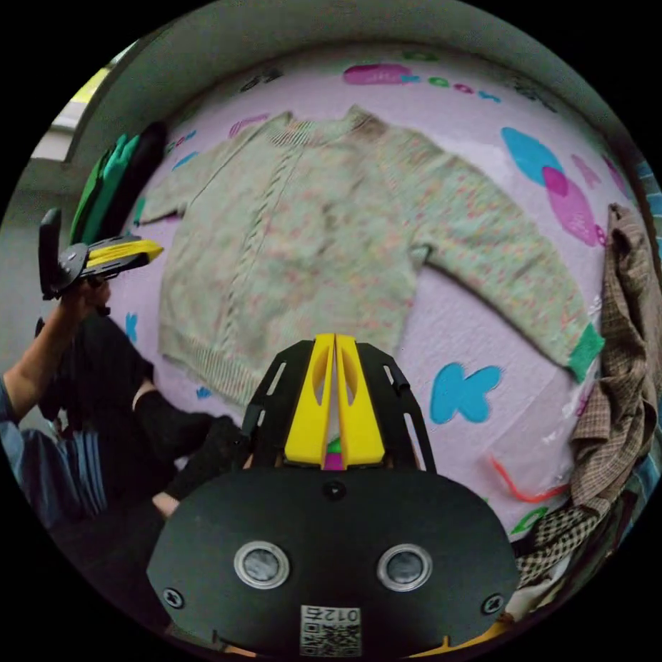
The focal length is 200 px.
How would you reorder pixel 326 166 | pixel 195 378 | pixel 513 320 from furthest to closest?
pixel 195 378, pixel 326 166, pixel 513 320

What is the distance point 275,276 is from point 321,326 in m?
0.077

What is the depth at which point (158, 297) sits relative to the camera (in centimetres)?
29.1

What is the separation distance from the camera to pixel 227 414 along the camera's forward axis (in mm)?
254

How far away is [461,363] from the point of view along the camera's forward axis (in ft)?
0.583

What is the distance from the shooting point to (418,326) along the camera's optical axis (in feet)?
0.611

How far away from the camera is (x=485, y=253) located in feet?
0.536

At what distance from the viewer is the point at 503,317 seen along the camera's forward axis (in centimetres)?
16.3

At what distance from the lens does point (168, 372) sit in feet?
0.961

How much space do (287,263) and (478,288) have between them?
0.663ft

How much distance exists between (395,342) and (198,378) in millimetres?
285

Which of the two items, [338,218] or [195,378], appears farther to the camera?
[195,378]

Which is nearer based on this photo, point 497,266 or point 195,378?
point 497,266

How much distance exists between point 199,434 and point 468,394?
13.86 inches

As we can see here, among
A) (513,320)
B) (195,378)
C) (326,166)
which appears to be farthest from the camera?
(195,378)

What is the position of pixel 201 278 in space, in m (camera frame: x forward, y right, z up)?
(0.245, -0.185, 0.075)

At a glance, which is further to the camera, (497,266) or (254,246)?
(254,246)

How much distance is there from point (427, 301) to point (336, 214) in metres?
0.130

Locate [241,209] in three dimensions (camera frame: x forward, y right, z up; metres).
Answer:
(0.223, -0.119, 0.161)

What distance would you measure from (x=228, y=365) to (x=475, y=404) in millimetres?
301

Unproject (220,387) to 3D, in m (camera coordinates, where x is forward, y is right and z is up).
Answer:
(0.246, -0.154, -0.077)

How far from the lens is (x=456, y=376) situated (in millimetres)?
180

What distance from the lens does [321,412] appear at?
0.070m
